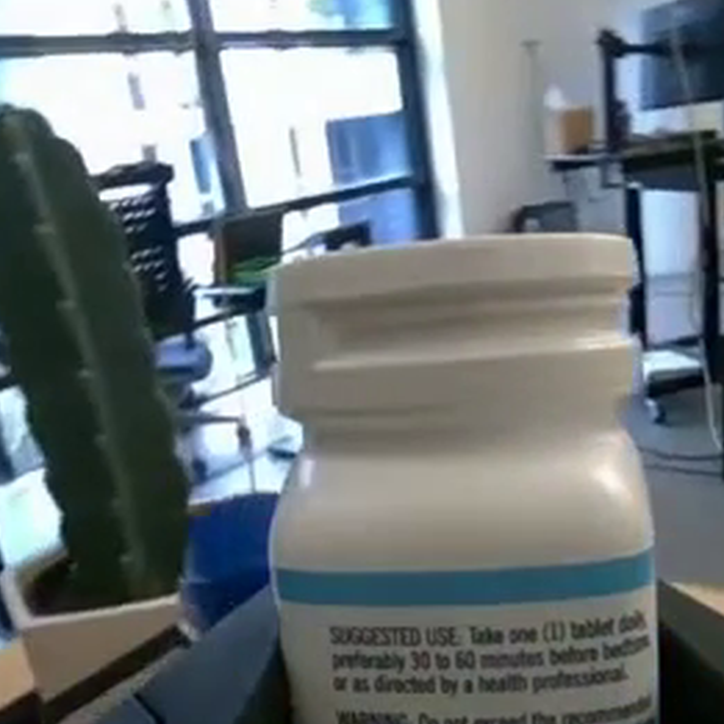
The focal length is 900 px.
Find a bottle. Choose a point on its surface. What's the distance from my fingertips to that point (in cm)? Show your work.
Where the fingertips would meet: at (470, 616), depth ≈ 10.9 cm
Bottle: at (461, 525), depth ≈ 7.8 cm
Forward = object depth - fingertip depth = 7.8 - 10.9 = -3.1 cm
Right of the fingertips ≈ -0.4 cm
Down from the fingertips ≈ -1.3 cm
Total distance = √(forward² + right² + down²) = √((-3.1)² + (-0.4)² + (-1.3)²) = 3.4 cm
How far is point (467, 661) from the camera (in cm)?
7.8
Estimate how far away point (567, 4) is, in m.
4.63
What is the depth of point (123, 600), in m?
0.43
